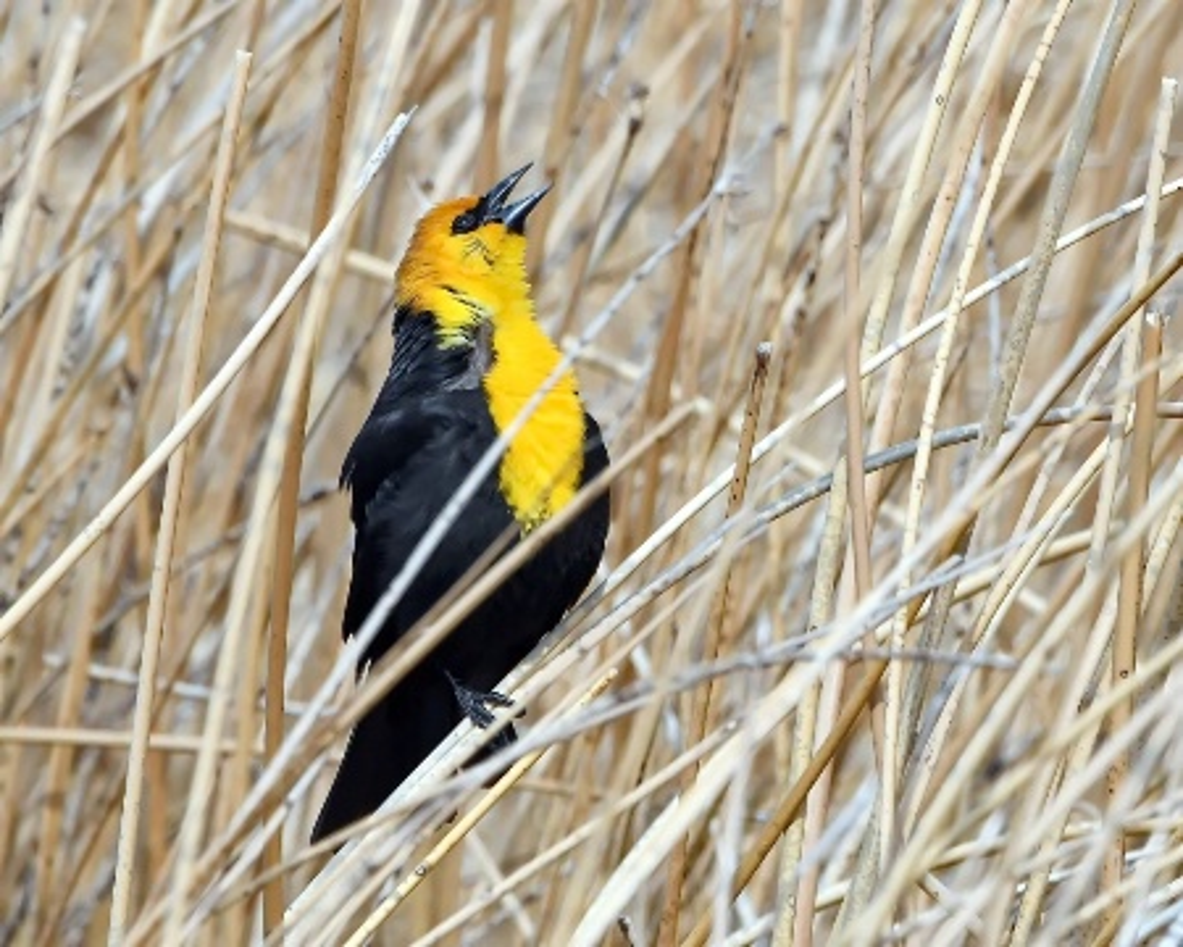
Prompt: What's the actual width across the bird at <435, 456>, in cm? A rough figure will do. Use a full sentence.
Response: The physical width of the bird at <435, 456> comes out to 9 cm.

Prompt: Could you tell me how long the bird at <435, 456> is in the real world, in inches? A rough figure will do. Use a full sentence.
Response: The estimate for the length of the bird at <435, 456> is 8 in.

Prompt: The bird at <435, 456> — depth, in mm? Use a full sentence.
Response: Looking through the camera, the bird at <435, 456> is about 955 mm away.

